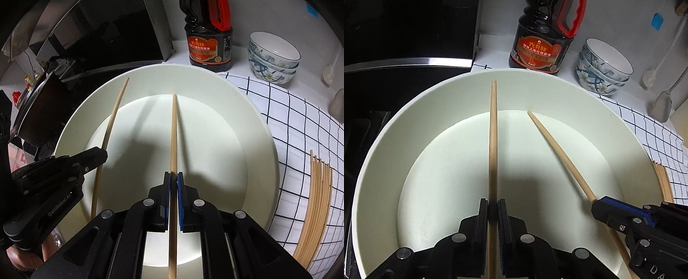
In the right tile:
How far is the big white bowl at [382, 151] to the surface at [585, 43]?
Approximately 36.9 cm.

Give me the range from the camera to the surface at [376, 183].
Approximately 9.7 cm.

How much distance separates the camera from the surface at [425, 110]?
Approximately 14.3 cm.

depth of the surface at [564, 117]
Approximately 22.9 cm.

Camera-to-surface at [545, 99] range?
Approximately 21.6 cm.

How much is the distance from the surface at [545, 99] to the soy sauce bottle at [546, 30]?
Approximately 13.2 cm.

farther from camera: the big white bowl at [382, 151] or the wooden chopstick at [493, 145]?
The wooden chopstick.

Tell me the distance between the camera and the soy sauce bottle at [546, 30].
Approximately 24.4 cm.

